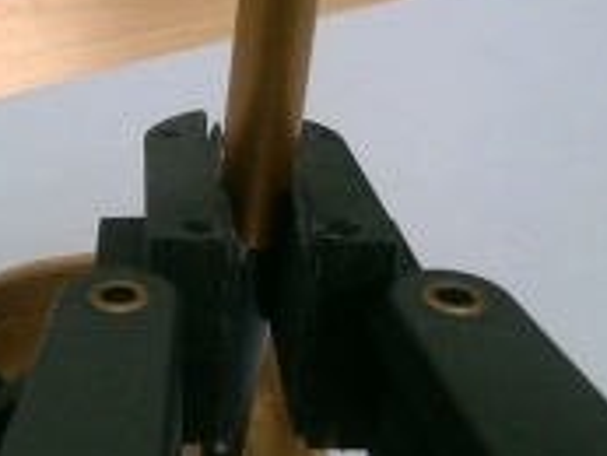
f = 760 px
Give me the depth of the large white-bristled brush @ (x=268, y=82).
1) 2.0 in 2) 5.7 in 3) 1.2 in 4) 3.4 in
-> 4
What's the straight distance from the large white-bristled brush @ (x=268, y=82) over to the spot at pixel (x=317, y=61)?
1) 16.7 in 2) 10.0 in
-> 2
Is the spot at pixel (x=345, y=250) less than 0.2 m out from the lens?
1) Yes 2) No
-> 1
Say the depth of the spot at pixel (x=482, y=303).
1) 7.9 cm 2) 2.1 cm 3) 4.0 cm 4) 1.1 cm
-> 1
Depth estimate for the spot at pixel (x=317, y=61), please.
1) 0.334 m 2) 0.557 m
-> 1
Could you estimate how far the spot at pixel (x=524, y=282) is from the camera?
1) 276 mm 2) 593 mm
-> 1
